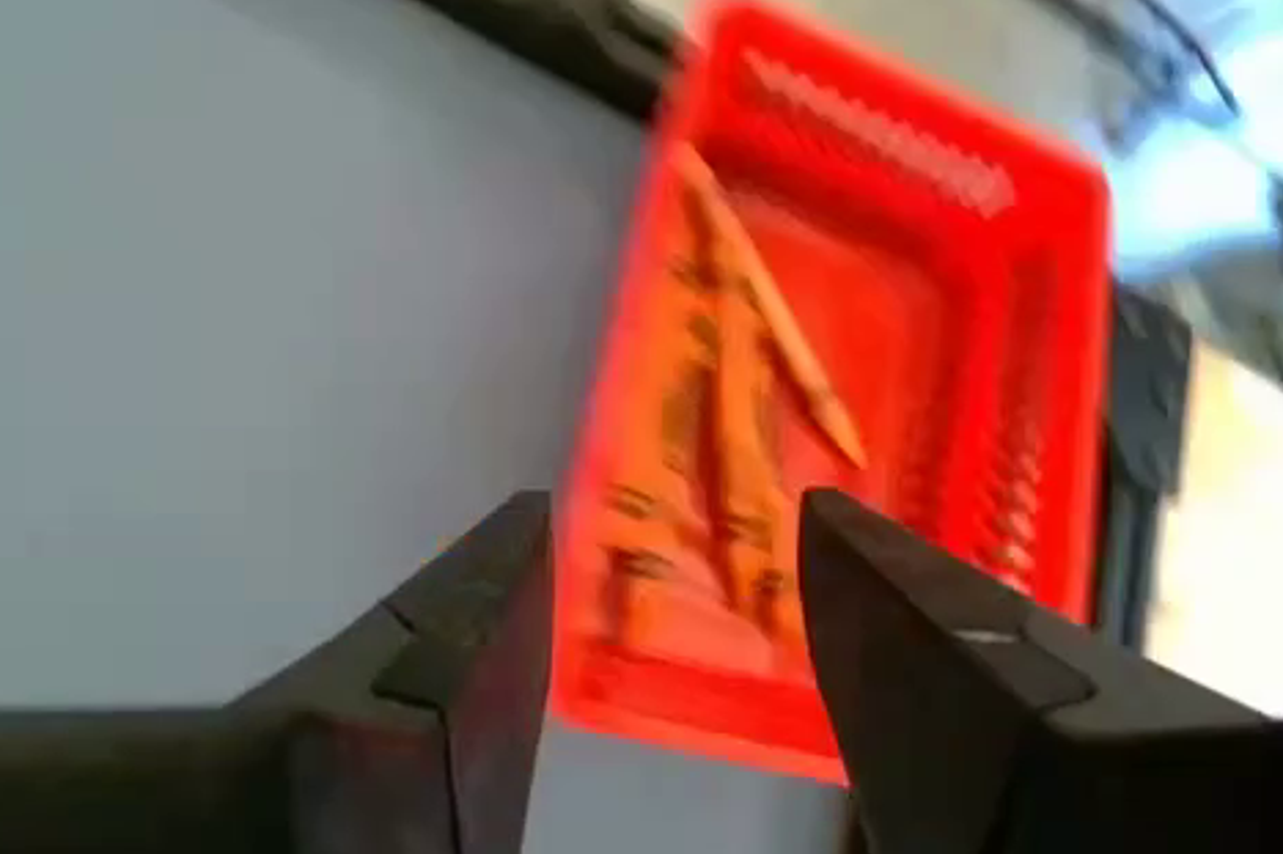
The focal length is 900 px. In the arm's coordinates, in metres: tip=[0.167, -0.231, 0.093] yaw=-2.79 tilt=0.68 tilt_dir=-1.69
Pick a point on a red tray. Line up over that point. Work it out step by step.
Red tray: at (921, 212)
Spot straight below the gripper: (484, 568)
Error right in the picture ≈ 0.112 m
Error up in the picture ≈ 0.095 m
Picture right, in the arm's axes = (cos(yaw), sin(yaw)) = (cos(-2.79), sin(-2.79)) = (-0.939, -0.344)
Picture up, in the arm's axes = (-sin(yaw), cos(yaw)) = (0.344, -0.939)
Move = error right × picture right + error up × picture up = 0.112 × (-0.939, -0.344) + 0.095 × (0.344, -0.939) = (-0.072, -0.128) m
Goal = tip + move = (0.167, -0.231) + (-0.072, -0.128) = (0.095, -0.359) m
Length of the move = √((-0.072)² + (-0.128)²) = 0.147 m
Already lined up (within 0.02 m)? 0.147 ≥ 0.02, so no
